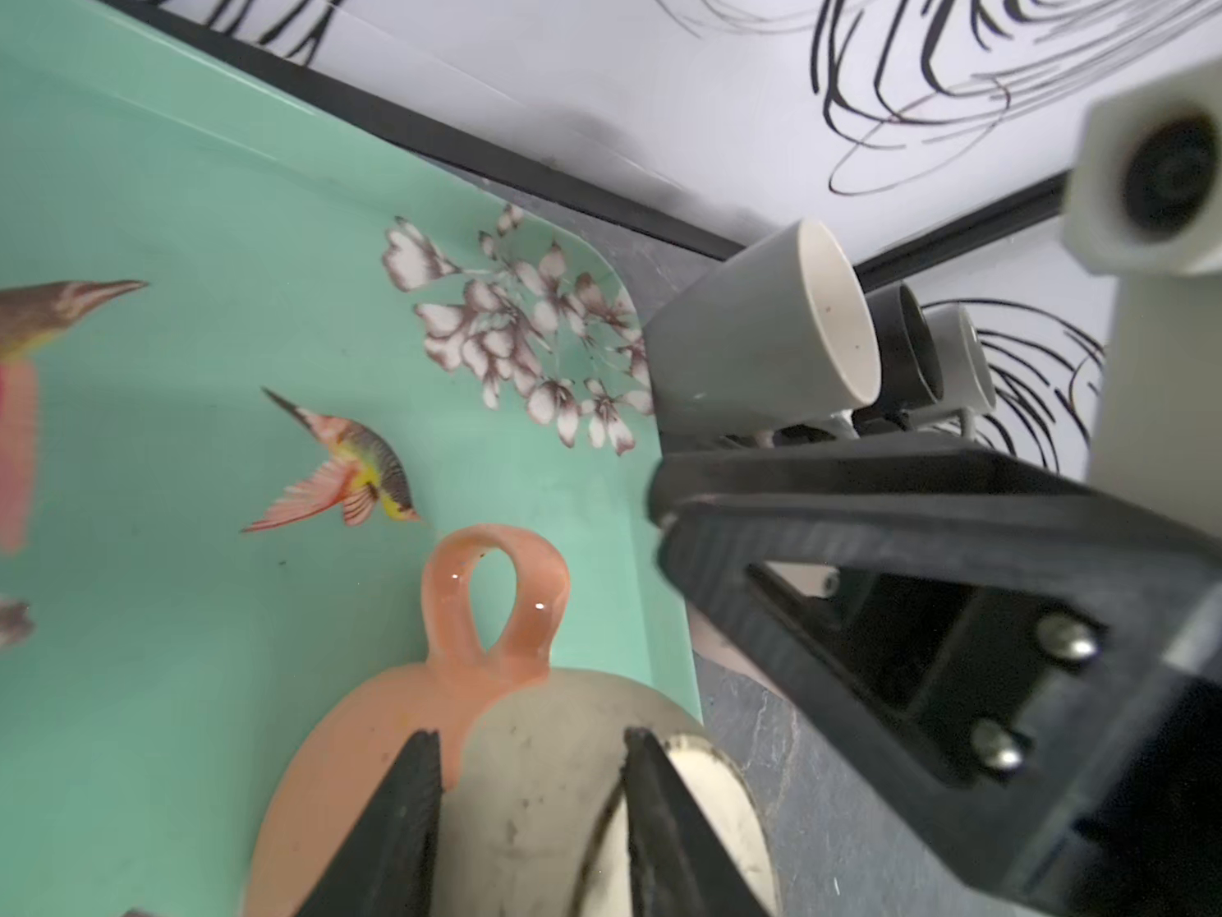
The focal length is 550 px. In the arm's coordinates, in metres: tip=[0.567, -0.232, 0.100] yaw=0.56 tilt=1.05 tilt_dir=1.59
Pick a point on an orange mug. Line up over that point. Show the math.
Orange mug: pixel (311, 812)
Spot straight below the gripper: (533, 748)
Gap right in the picture: about -0.011 m
Gap up in the picture: about -0.016 m
Picture right, in the arm's axes = (cos(yaw), sin(yaw)) = (cos(0.56), sin(0.56)) = (0.847, 0.531)
Picture up, in the arm's axes = (-sin(yaw), cos(yaw)) = (-0.531, 0.847)
Move = gap right * picture right + gap up * picture up = -0.011 * (0.847, 0.531) + (-0.016) * (-0.531, 0.847) = (-0.001, -0.019) m
Target = tip + move = (0.567, -0.232) + (-0.001, -0.019) = (0.566, -0.251) m
Length of the move = sqrt((-0.001)^2 + (-0.019)^2) = 0.019 m
Lined up already (within 0.02 m)? 0.019 < 0.02, so yes
